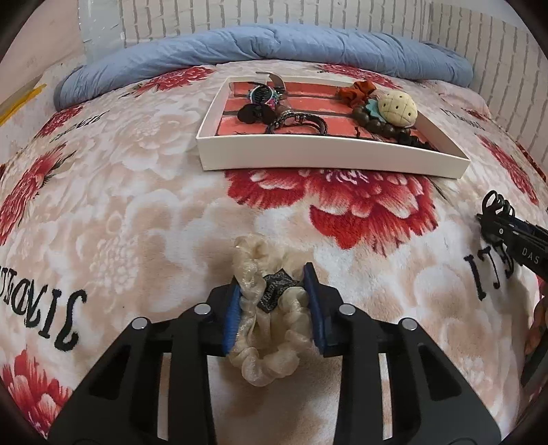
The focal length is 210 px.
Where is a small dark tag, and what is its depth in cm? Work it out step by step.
Position in the image: (278, 281)
Endpoints: (257, 303), (288, 274)
Size in pixels = √((288 - 257)² + (303 - 274)²) = 42 px
Actual size ≈ 2.2 cm
Depth = focal length × actual size / size in pixels = 210 × 2.2 / 42 = 11.0 cm
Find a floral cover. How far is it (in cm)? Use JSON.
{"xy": [116, 227], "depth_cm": 14.5}
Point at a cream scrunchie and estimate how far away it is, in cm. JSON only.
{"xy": [286, 329], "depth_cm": 9.0}
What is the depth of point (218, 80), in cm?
40.3
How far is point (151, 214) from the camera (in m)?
0.156
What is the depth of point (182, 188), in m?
0.176
